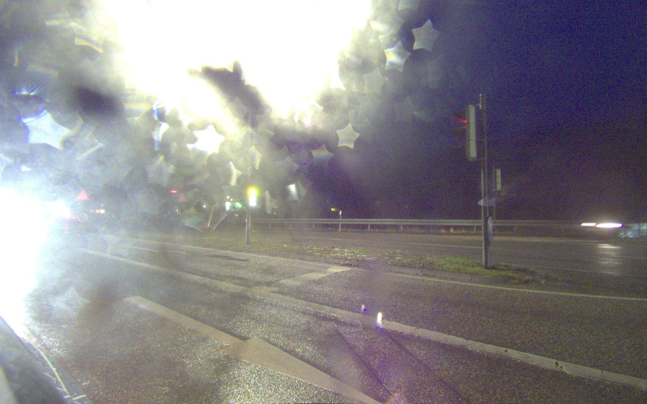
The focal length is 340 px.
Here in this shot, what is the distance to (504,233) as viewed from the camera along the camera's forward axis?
17903 millimetres

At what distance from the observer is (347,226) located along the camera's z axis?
2503cm

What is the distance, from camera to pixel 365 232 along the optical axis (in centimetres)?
2058

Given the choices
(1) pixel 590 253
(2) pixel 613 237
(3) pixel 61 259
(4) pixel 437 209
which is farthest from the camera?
(4) pixel 437 209

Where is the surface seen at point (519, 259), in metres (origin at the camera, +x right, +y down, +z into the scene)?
(5.20, 1.46, 8.70)

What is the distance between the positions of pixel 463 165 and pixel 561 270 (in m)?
2.95

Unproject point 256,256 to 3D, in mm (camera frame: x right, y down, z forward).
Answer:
(-1839, 1615, 10028)

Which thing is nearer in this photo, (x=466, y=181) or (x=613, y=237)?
(x=613, y=237)

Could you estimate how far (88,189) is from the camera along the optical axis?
26.0 m

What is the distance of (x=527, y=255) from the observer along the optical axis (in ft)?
30.3

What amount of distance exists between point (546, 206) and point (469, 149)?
780 inches

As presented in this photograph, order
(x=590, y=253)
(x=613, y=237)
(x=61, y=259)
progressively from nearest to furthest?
1. (x=590, y=253)
2. (x=61, y=259)
3. (x=613, y=237)

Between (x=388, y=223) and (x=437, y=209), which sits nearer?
(x=388, y=223)

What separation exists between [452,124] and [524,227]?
13.8 m

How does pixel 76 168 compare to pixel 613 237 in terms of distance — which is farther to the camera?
pixel 76 168

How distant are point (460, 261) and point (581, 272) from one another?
2.27 meters

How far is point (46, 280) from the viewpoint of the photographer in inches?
275

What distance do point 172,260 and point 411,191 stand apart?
233 feet

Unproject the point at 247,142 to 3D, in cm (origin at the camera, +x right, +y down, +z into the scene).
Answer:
(-258, -205, 1227)

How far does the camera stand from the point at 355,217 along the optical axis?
25304 millimetres

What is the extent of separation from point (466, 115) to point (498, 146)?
915 millimetres

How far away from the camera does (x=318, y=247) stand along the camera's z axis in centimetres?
1089

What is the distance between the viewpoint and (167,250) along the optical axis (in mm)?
11990
